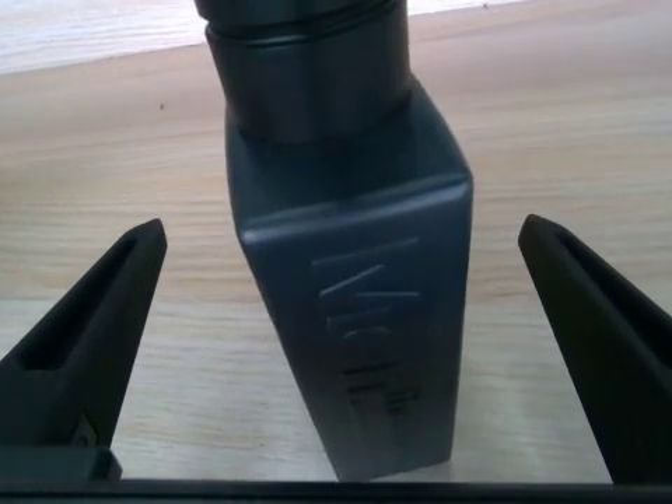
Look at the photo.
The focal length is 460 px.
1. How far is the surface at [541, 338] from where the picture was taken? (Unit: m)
around 0.149 m
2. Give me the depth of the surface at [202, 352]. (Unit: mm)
around 164 mm
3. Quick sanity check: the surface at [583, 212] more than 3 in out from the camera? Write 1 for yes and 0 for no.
1
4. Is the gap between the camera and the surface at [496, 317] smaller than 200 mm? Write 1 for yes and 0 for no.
1
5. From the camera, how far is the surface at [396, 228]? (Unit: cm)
around 6.2 cm
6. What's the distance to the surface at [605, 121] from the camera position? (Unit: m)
around 0.226 m
